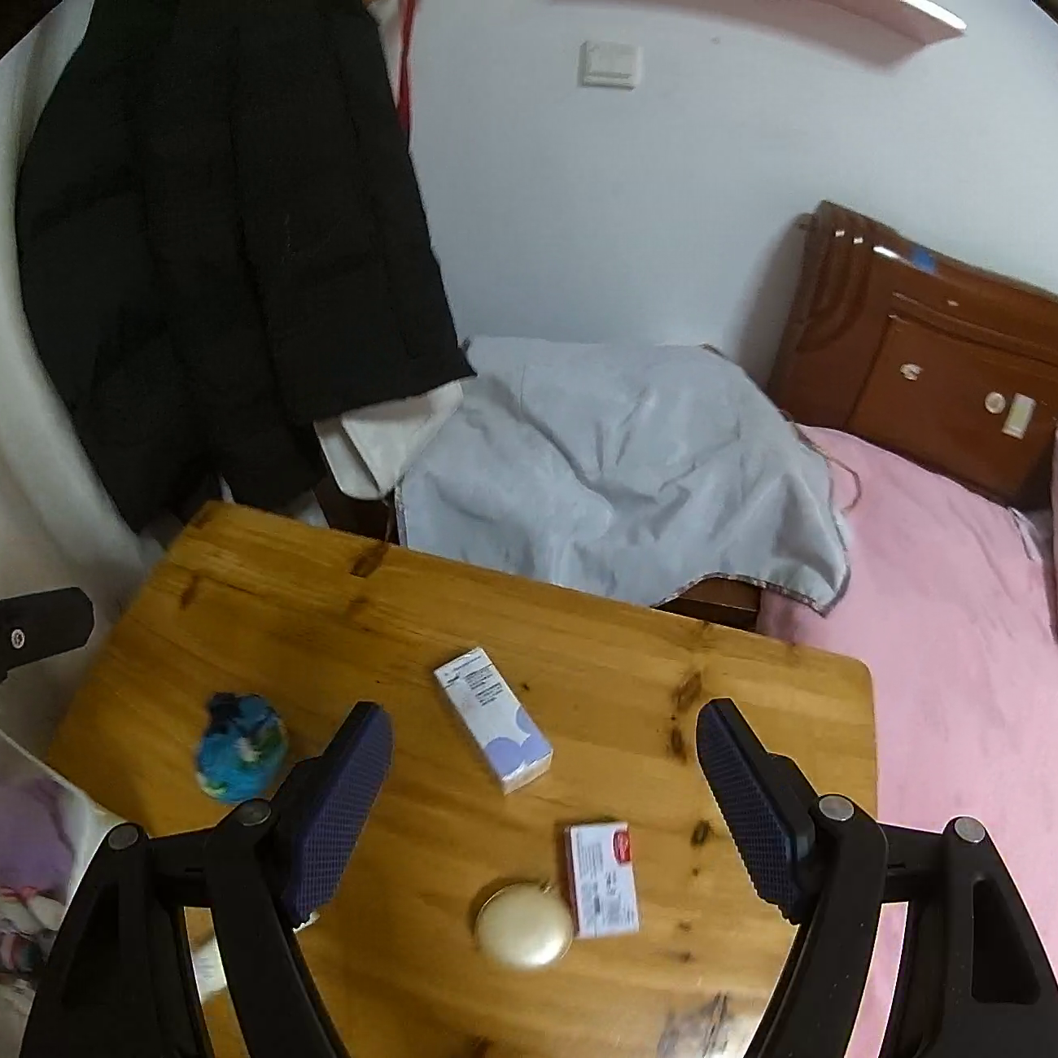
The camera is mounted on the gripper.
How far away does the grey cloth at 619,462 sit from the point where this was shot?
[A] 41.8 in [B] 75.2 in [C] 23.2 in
[C] 23.2 in

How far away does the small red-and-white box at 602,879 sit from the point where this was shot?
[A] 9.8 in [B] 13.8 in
[A] 9.8 in

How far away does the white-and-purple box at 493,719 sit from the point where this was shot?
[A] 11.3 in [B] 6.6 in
[A] 11.3 in

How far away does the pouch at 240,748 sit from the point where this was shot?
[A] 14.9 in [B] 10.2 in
[B] 10.2 in

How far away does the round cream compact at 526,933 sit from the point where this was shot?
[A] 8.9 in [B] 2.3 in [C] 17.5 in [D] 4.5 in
[A] 8.9 in

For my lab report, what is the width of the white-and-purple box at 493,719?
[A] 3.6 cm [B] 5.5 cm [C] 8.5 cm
[A] 3.6 cm

